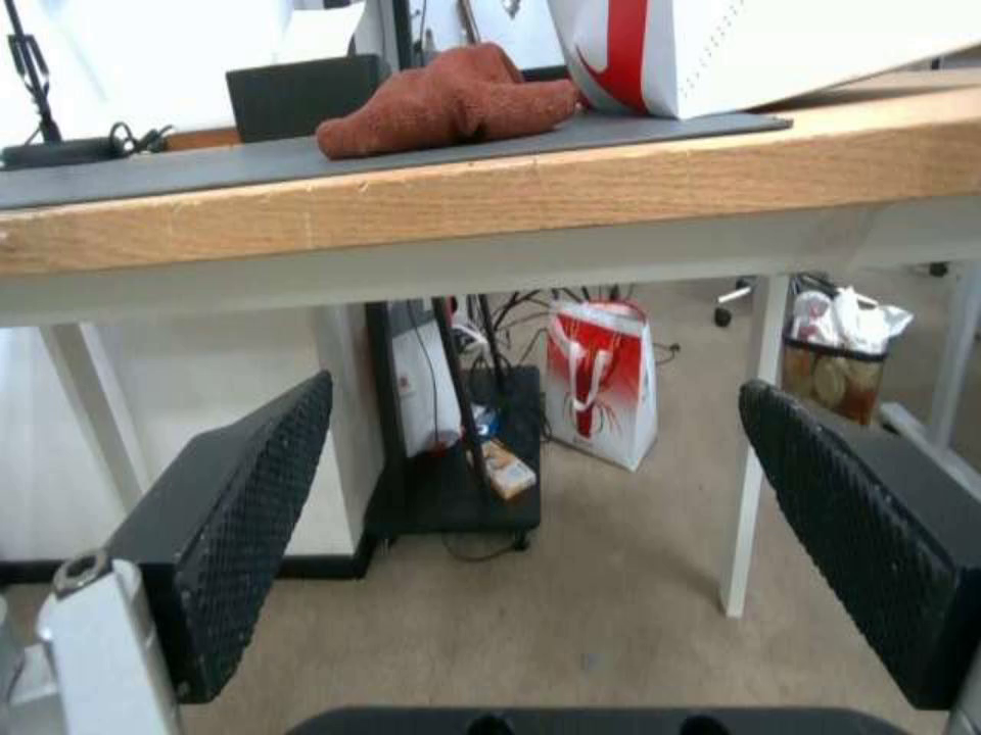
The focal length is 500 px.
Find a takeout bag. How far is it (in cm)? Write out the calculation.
Position in the image: (601, 381)
Edges: (546, 386), (655, 386)
Apparent span = 655 - 546 = 109 px
Actual span ≈ 32.7 cm
Distance from the camera = focal length * actual span / apparent span = 500 * 32.7 / 109 = 150.0 cm
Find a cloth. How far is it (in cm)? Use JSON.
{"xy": [471, 95], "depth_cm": 26.5}
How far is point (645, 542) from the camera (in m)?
1.181
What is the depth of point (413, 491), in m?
1.293
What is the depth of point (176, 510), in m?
0.074
